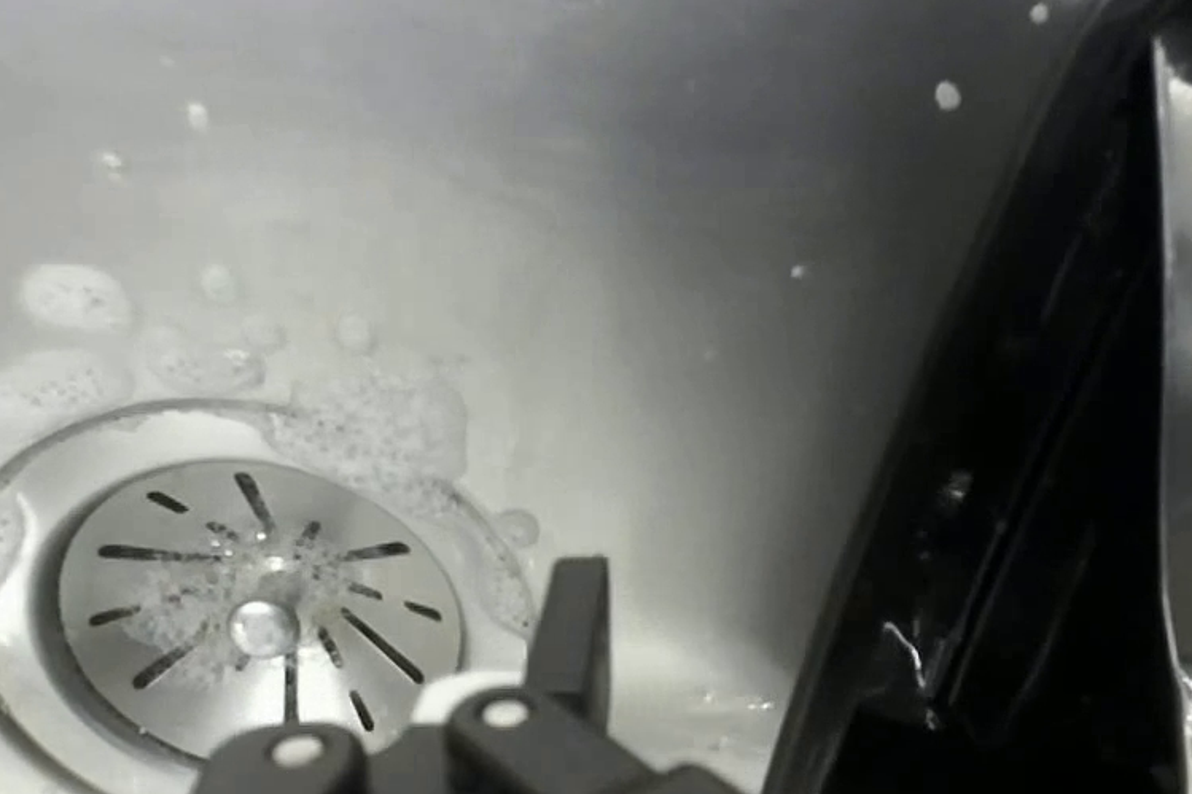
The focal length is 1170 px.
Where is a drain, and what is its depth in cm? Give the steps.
Position in the image: (255, 592)
Edges: (61, 619), (453, 591)
Size in the image = sqrt((453 - 61)^2 + (619 - 591)^2) = 393 px
True size ≈ 7.8 cm
Distance = focal length * true size / size in the image = 1170 * 7.8 / 393 = 23.2 cm
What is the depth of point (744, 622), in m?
0.243
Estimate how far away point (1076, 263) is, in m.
0.193
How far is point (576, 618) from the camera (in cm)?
13.7
